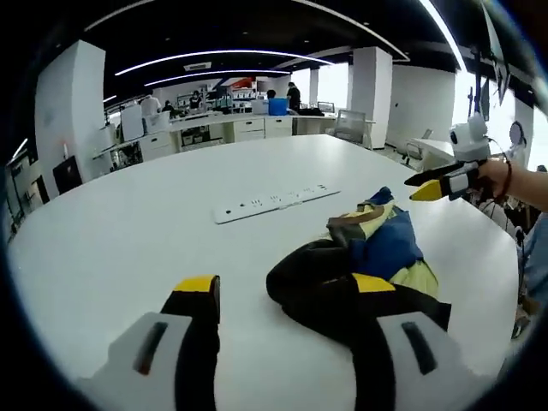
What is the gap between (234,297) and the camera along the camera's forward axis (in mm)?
196

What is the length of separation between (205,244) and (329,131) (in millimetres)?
2766

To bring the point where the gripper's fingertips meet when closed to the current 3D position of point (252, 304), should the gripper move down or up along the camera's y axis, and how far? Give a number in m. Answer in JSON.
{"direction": "down", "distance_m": 0.072}

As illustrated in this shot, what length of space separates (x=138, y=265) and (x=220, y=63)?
6.974 m

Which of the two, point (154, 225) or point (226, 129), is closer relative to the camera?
point (154, 225)

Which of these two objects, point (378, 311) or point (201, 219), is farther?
point (201, 219)

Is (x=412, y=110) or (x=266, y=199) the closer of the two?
(x=266, y=199)

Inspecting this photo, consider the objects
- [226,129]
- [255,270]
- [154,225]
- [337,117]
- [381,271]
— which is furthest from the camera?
[337,117]

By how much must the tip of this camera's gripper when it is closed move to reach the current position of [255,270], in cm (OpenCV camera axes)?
(-3.4, 4.4, 11.1)

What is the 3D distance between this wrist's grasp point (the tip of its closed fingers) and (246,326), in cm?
10.3

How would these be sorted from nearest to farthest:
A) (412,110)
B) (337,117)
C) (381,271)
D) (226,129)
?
(381,271), (226,129), (337,117), (412,110)

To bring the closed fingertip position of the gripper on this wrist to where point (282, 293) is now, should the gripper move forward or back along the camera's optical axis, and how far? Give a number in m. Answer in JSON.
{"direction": "forward", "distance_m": 0.044}

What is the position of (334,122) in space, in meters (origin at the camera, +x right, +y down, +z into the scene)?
(0.898, -1.372, 2.811)

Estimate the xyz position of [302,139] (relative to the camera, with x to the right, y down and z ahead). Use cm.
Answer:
(10.6, -32.0, 89.8)

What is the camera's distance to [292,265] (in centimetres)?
18.8

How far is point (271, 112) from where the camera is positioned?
2.335 metres

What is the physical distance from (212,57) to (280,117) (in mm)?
4464

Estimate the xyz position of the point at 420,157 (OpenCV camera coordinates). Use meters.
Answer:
(2.201, -0.709, 2.186)

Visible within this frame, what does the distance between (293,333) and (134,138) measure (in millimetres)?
2311

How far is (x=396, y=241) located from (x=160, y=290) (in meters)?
0.340

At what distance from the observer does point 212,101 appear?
4.677m

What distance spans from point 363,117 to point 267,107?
1.464 meters

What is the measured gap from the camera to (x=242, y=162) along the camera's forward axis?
60.3 centimetres

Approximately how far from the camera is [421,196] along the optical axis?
0.206 m

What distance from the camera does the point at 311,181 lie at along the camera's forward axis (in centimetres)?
47.3

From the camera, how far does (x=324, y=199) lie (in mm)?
400

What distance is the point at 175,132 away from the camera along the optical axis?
6.352ft
